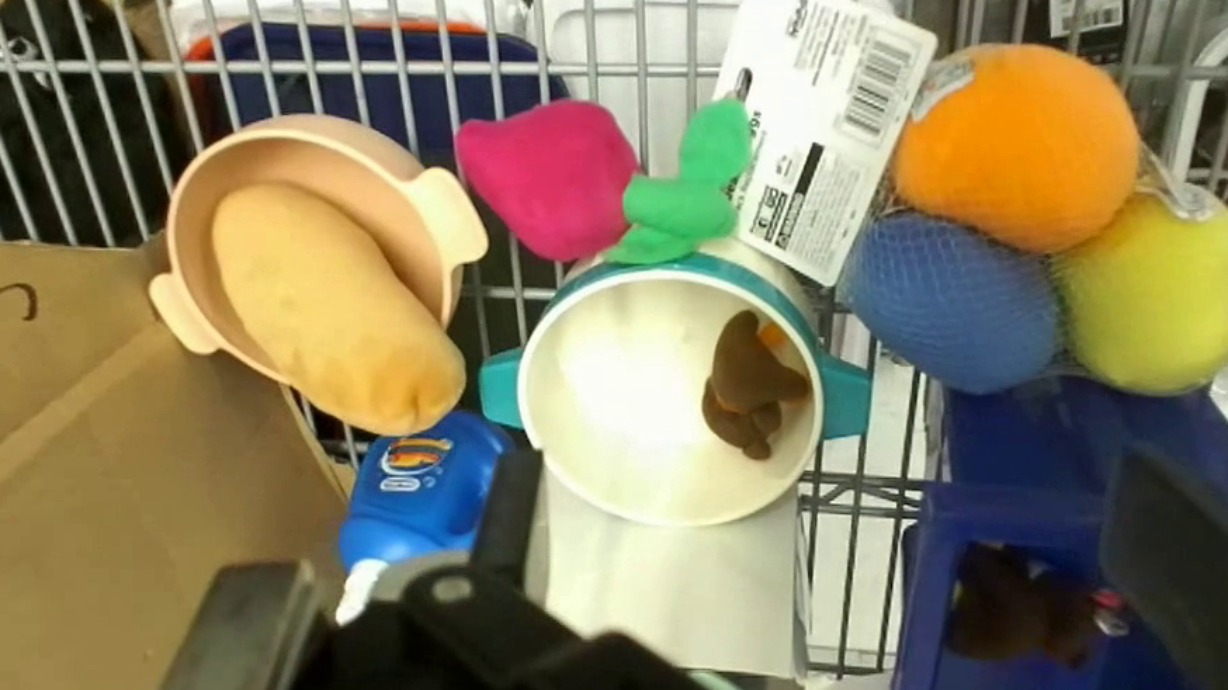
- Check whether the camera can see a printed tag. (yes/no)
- Yes.
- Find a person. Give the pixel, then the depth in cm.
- I'd need a view that shows the person, and this one doesn't.
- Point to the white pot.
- x=613, y=391
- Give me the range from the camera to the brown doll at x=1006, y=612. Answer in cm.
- 47.7 cm.
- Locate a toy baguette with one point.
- x=326, y=302
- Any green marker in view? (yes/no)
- No.
